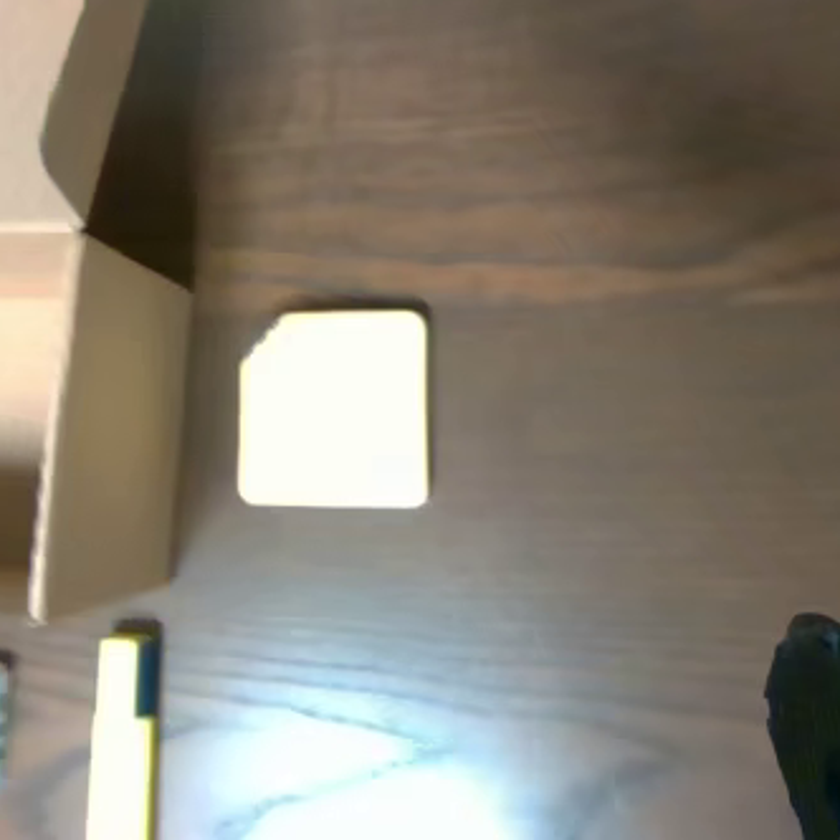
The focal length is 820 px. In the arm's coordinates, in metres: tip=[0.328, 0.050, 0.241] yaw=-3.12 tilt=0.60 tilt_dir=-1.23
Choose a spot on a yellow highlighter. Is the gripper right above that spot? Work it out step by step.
Yellow highlighter: pixel (127, 717)
Going straight down, the gripper lands at: (493, 546)
Gap right in the picture ≈ -0.160 m
Gap up in the picture ≈ -0.076 m
Picture right, in the arm's axes = (cos(yaw), sin(yaw)) = (cos(-3.12), sin(-3.12)) = (-1.000, -0.022)
Picture up, in the arm's axes = (-sin(yaw), cos(yaw)) = (0.022, -1.000)
Move = gap right * picture right + gap up * picture up = -0.160 * (-1.000, -0.022) + (-0.076) * (0.022, -1.000) = (0.158, 0.080) m
Target = tip + move = (0.328, 0.050) + (0.158, 0.080) = (0.486, 0.130) m
Distance to move = sqrt(0.158^2 + 0.080^2) = 0.177 m
Lined up (within 0.02 m)? 0.177 >= 0.02, so no
